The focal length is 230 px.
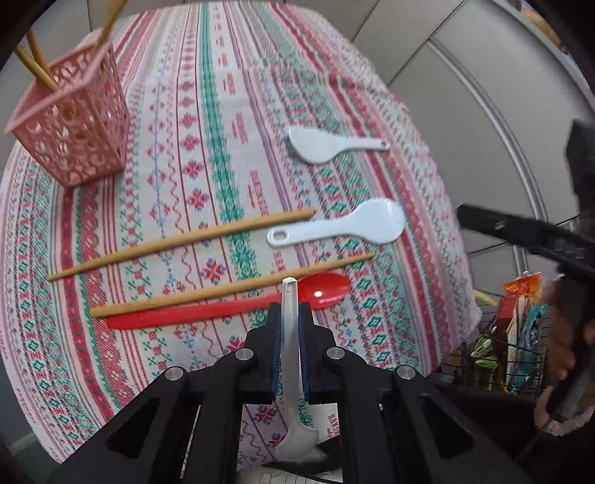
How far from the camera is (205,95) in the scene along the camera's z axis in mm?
184

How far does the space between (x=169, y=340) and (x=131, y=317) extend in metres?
0.033

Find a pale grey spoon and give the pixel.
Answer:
[291, 357]

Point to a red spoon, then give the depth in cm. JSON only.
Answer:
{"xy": [230, 308], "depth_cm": 15.2}

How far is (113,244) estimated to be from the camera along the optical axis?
0.444 feet

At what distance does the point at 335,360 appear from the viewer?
0.216 feet

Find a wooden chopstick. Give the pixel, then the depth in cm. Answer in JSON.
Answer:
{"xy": [230, 286], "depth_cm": 15.6}

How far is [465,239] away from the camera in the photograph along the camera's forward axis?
0.622 metres

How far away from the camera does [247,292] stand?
0.162 meters

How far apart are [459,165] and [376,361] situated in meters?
0.715

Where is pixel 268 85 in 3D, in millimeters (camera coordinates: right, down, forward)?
(-26, -190, 210)

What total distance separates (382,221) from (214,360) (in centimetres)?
19.0

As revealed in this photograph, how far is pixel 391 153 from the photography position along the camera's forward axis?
9.53 inches

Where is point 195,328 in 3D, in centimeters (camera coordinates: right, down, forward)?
(-6.6, 5.4, 14.3)

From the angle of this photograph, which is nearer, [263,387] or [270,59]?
[263,387]

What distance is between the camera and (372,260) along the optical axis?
0.200 metres

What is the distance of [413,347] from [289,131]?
24.5cm

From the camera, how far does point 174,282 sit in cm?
14.6

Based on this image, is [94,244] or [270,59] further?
[270,59]

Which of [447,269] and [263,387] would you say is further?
[447,269]

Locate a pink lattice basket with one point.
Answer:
[74, 127]
